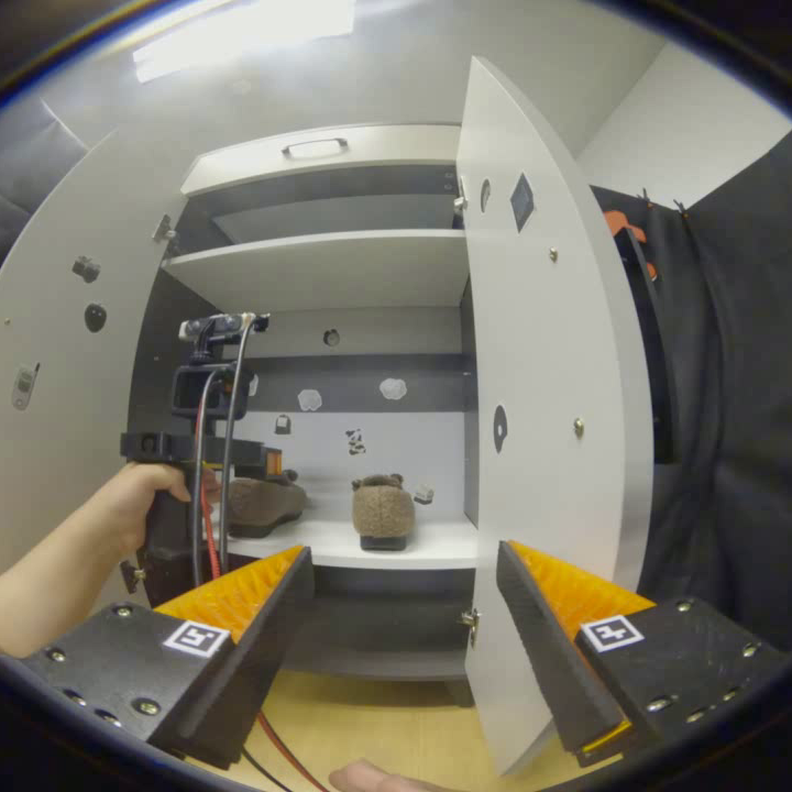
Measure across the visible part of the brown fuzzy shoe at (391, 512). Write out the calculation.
True size ≈ 7.1 cm
Edges: (352, 512), (414, 512)
Size in the image = 414 - 352 = 62 px
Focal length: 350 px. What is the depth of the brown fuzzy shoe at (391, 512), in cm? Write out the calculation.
Distance from the camera = focal length · true size / size in the image = 350 · 7.1 / 62 = 40.1 cm
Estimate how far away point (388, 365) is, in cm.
66.8
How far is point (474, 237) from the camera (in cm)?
35.1
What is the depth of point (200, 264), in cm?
46.1
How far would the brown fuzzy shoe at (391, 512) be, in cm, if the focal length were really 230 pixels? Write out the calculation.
Distance from the camera = focal length · true size / size in the image = 230 · 7.1 / 62 = 26.3 cm
